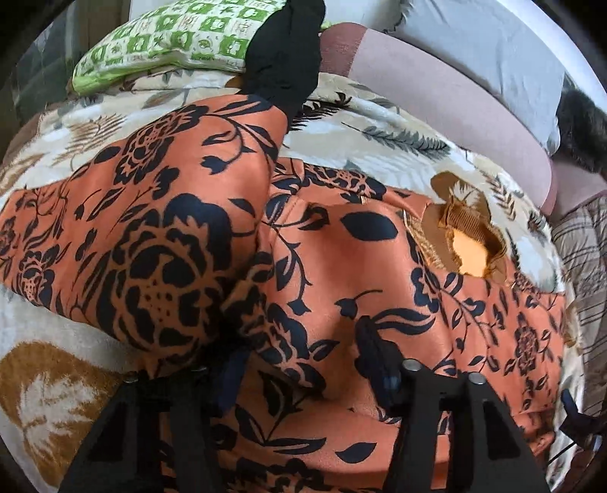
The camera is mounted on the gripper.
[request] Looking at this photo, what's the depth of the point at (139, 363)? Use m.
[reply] 0.092
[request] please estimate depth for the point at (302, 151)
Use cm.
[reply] 23.6
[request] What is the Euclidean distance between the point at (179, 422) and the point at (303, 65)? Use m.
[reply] 0.416
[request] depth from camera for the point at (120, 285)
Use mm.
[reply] 61
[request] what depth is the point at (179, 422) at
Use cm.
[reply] 4.8
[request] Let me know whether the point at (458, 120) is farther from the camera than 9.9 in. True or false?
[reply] True
